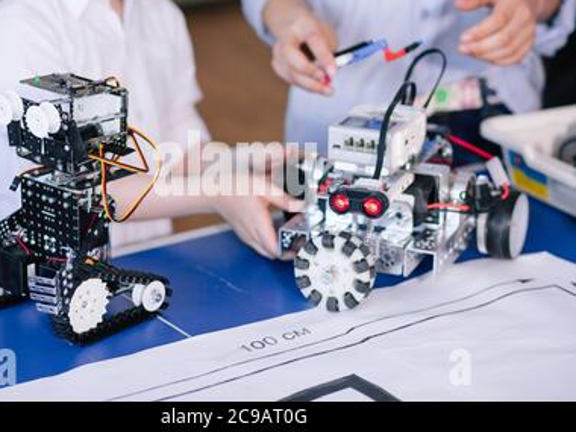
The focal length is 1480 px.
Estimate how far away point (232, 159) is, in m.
1.90
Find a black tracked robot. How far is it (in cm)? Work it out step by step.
Position in the image: (64, 211)
Edge pixels: (61, 335), (67, 75)
Span in pixels = √((67 − 61)² + (335 − 75)²) = 260 px
Physical span ≈ 27.0 cm
Distance = focal length × physical span ÷ span in pixels = 1480 × 27.0 ÷ 260 = 153.7 cm
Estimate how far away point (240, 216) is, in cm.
173.8
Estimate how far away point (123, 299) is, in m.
1.63
